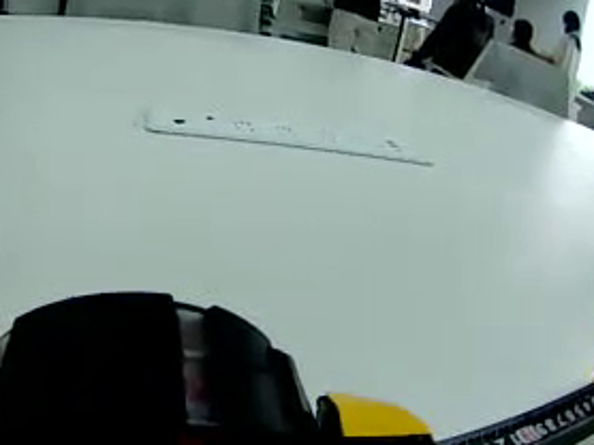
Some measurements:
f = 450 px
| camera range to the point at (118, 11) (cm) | 84.5 |
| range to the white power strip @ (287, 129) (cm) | 43.6 |
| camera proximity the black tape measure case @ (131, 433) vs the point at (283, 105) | black tape measure case @ (131, 433) |
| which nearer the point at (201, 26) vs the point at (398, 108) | point at (398, 108) |
